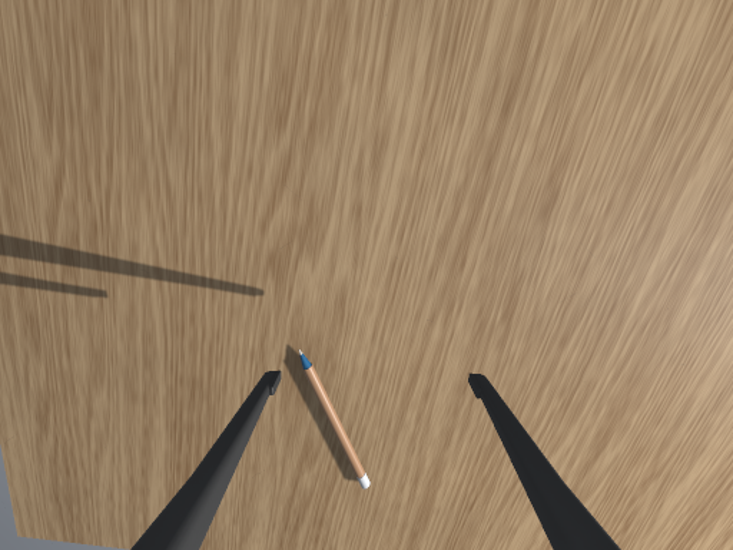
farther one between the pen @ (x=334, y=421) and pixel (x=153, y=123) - the pen @ (x=334, y=421)
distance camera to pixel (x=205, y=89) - 16.8 centimeters
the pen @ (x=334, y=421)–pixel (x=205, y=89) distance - 23.0 centimeters
